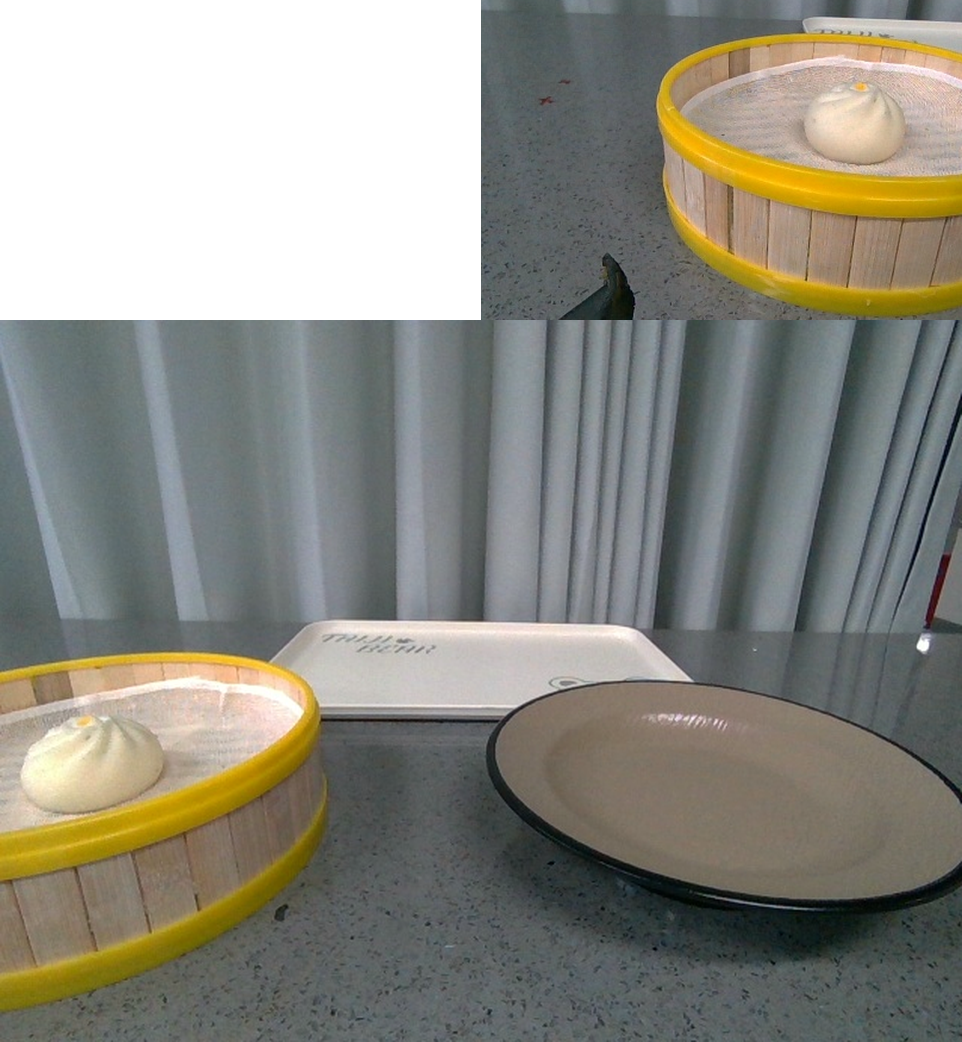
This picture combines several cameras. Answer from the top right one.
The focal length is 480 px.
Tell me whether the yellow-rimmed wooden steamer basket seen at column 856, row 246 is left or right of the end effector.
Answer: Right!
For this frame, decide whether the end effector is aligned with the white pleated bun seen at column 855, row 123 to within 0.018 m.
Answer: No.
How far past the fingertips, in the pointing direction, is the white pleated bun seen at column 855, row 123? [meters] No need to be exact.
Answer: Still 0.16 m.
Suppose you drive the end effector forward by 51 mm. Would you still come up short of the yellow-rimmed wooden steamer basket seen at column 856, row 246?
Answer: Yes.
